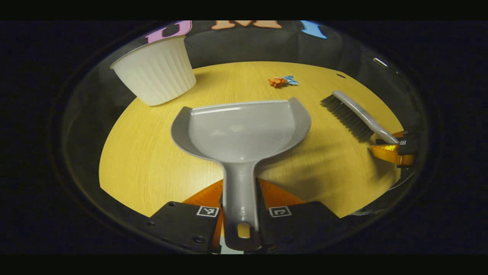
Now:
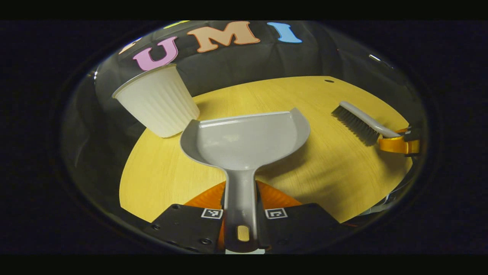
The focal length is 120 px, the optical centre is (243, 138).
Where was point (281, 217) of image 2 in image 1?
on the gripper
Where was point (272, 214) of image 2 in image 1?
on the gripper
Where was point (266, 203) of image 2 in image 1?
on the gripper
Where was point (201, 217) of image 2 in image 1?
on the gripper
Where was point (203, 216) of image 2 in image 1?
on the gripper
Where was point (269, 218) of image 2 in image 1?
on the gripper
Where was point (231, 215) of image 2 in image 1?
on the gripper
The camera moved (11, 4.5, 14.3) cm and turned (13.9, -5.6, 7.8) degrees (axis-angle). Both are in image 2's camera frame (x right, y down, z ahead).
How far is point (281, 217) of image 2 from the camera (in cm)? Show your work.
In image 1: it moves with the camera, so can't triangulate
Depth by eye ~ 6.1 cm
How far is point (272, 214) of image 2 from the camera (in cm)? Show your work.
In image 1: it moves with the camera, so can't triangulate
Depth by eye ~ 6.6 cm
